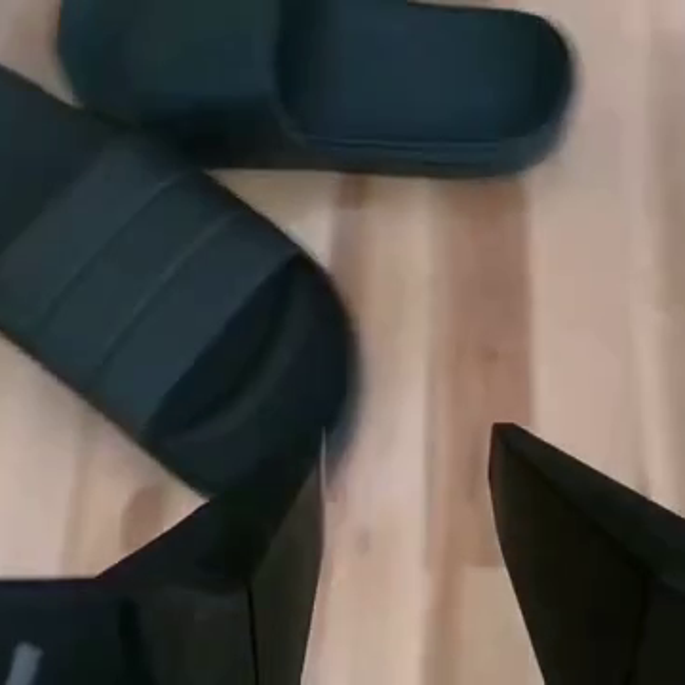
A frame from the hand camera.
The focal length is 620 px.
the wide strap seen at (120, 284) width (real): 72 mm
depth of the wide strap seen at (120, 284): 203 mm
